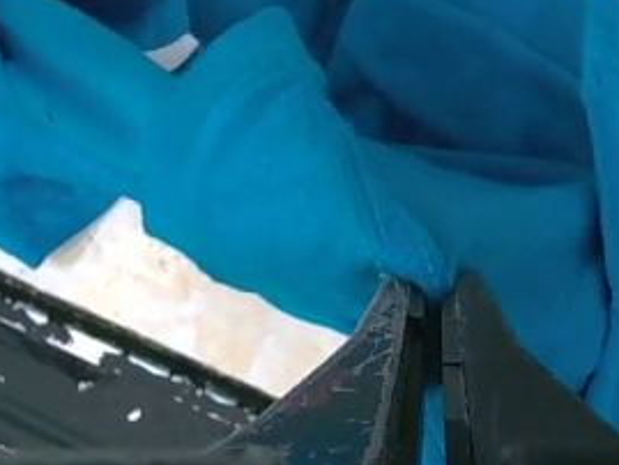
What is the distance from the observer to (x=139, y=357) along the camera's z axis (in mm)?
402

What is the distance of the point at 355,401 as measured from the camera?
0.304 ft

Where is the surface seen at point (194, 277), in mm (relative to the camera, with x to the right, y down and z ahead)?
(-46, 18, 394)

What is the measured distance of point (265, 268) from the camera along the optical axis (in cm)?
18.4

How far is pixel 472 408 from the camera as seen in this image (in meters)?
0.09

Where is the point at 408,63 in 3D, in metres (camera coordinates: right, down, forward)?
(0.036, -0.061, 0.322)

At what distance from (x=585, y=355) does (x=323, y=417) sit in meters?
0.15

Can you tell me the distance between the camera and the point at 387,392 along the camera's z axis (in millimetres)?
95

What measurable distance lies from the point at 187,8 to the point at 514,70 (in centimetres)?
13.1

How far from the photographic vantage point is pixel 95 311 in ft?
1.34

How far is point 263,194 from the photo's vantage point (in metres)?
0.18

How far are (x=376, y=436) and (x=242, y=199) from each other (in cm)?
10.3

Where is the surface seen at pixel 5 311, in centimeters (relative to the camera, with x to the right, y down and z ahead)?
(-13.0, 3.4, 42.2)

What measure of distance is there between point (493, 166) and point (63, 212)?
0.20m

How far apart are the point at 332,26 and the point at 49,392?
0.20 metres

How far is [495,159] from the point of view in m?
0.30

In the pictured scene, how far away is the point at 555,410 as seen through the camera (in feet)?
0.28
